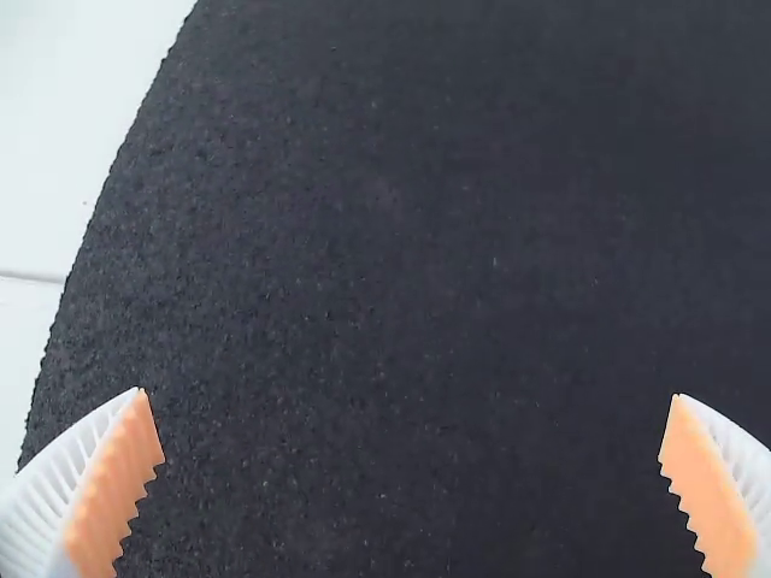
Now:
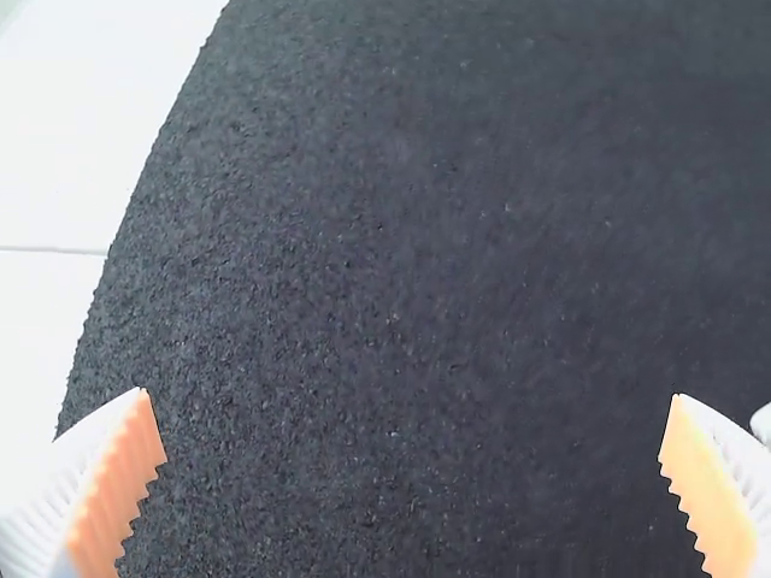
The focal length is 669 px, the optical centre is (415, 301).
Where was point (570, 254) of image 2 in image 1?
[558, 312]
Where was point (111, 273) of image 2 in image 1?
[69, 311]
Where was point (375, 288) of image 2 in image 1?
[358, 342]
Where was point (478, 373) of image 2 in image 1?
[469, 436]
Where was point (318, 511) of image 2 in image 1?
[308, 572]
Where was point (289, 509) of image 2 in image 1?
[277, 571]
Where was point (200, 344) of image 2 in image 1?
[171, 396]
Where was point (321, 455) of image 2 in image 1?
[307, 517]
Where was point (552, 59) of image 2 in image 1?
[535, 101]
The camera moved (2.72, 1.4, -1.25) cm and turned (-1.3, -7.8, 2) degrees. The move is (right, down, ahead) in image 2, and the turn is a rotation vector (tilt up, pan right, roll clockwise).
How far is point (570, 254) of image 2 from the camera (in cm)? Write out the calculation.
Same point in image 1: (558, 312)
Lens distortion: small
With the camera's turn undone = (558, 312) rotated by (1.3, 7.8, -2) degrees = (657, 290)
Parallax in x = 657 - 570 = 87 px
Pixels from centre = 657 - 415 = 242 px
Depth = (focal length * move right - pixels from centre * move ahead) / parallax = (669 * 2.72 - 242 * (-1.25)) / 87 = (1819.68 - (-302.5)) / 87 = 2122.18 / 87 = 24.4 cm
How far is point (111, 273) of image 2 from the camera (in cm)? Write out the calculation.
Same point in image 1: (69, 311)
Lens distortion: too large to triangulate
Depth by eye ≈ 25.6 cm
